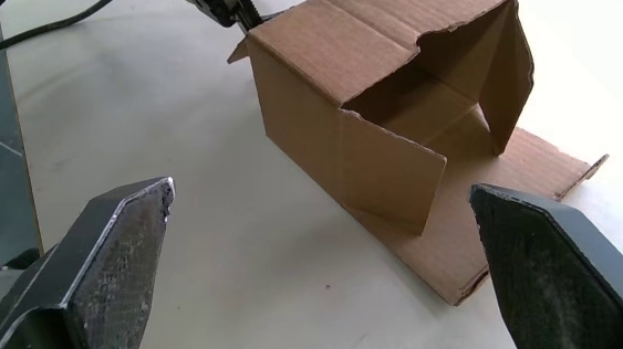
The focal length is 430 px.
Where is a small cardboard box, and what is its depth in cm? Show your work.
Location: (417, 20)
Endpoints: (329, 194), (517, 5)
Size in the image = sqrt((517 - 329)^2 + (194 - 5)^2) = 267 px
Real size ≈ 11.2 cm
Distance from the camera = focal length * real size / size in the image = 430 * 11.2 / 267 = 18.0 cm
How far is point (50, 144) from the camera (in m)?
0.25
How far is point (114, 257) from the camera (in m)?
0.07
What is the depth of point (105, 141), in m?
0.24
